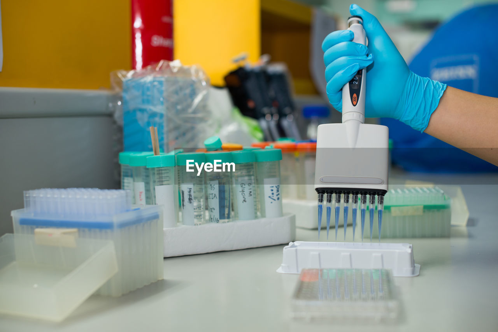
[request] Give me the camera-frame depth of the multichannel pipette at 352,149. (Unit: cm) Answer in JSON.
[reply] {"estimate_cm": 70.5}
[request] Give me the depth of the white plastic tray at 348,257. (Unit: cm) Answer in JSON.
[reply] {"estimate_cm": 71.2}
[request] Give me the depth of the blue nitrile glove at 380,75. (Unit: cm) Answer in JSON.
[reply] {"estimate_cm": 85.3}
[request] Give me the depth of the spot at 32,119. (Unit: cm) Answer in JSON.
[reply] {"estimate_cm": 88.8}
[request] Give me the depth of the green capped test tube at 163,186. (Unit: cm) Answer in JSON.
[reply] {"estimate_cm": 78.4}
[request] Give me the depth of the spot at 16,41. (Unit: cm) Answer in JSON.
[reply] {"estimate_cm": 87.7}
